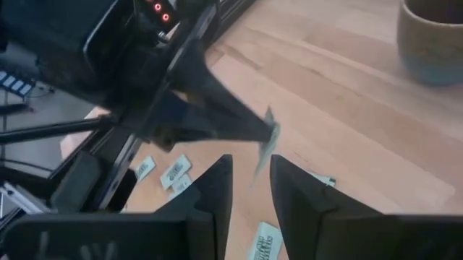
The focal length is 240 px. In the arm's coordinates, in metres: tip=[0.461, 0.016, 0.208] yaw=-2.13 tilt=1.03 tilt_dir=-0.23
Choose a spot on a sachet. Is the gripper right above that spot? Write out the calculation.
Sachet: pixel (264, 144)
Spot straight below the gripper: (331, 239)
Gap right in the picture ≈ -0.009 m
Gap up in the picture ≈ 0.037 m
Picture right, in the arm's axes = (cos(yaw), sin(yaw)) = (cos(-2.13), sin(-2.13)) = (-0.531, -0.848)
Picture up, in the arm's axes = (-sin(yaw), cos(yaw)) = (0.848, -0.531)
Move = gap right × picture right + gap up × picture up = -0.009 × (-0.531, -0.848) + 0.037 × (0.848, -0.531) = (0.036, -0.012) m
Goal = tip + move = (0.461, 0.016) + (0.036, -0.012) = (0.497, 0.004) m
Distance to move = √(0.036² + (-0.012)²) = 0.038 m
Lined up (within 0.02 m)? 0.038 ≥ 0.02, so no
